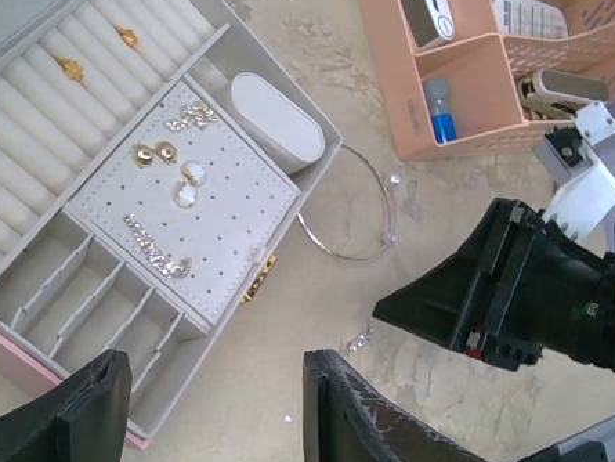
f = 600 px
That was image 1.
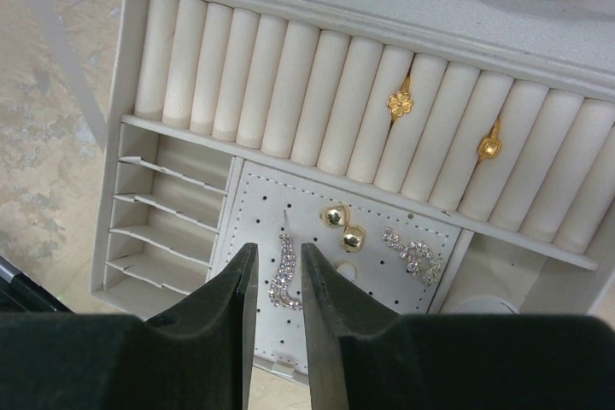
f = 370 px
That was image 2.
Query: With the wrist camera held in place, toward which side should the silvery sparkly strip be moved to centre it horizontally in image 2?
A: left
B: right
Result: A
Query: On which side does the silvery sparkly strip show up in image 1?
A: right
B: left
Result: B
